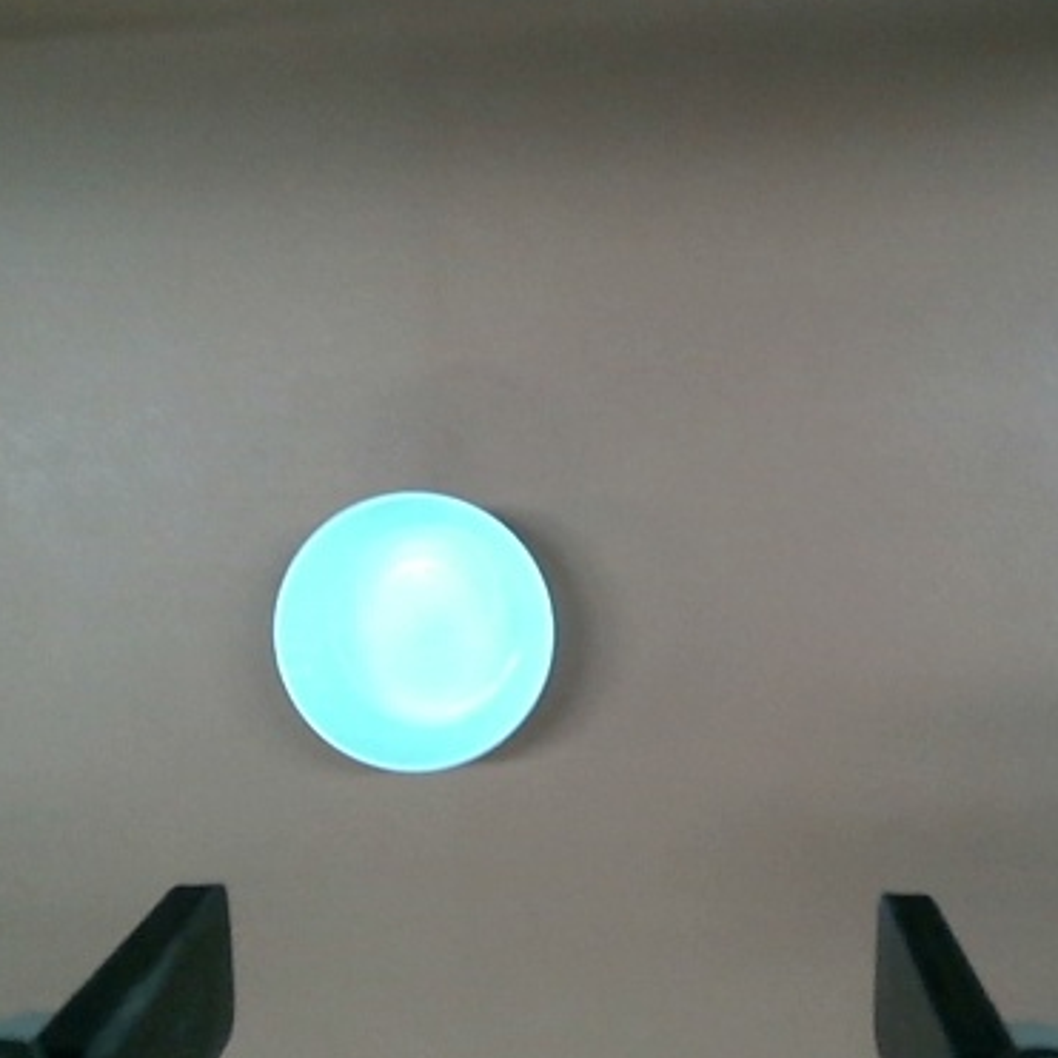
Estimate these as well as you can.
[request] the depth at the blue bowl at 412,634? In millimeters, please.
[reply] 517
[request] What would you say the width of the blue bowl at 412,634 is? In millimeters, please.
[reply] 124
